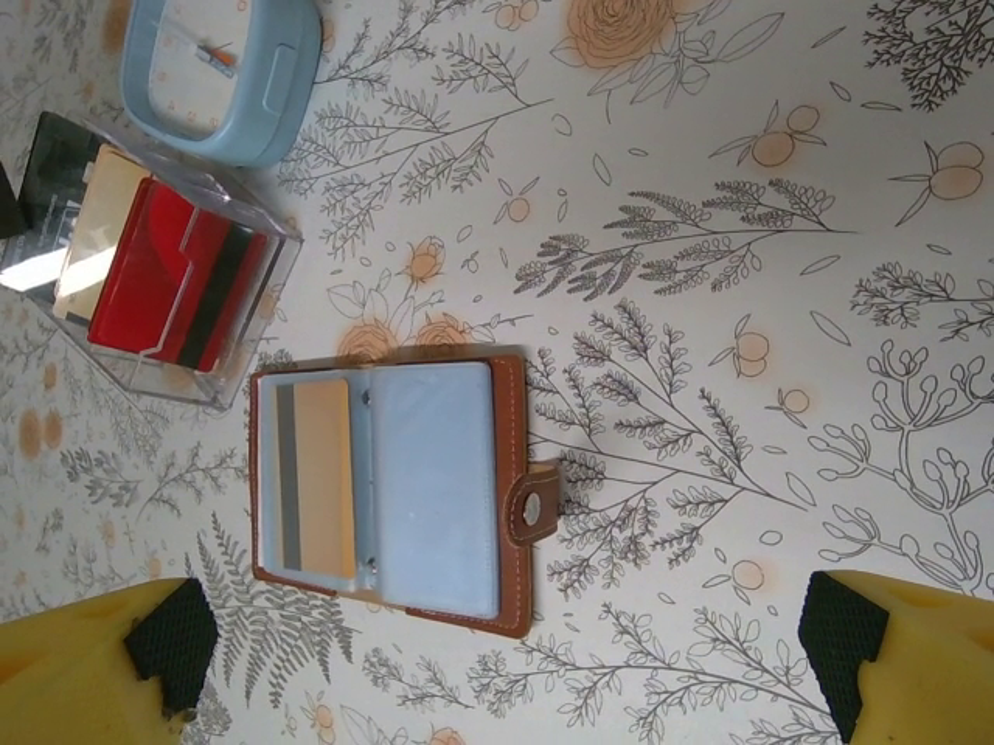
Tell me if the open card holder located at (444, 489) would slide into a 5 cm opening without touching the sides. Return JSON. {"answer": false}
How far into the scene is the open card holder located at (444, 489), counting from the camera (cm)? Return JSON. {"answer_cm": 23.3}
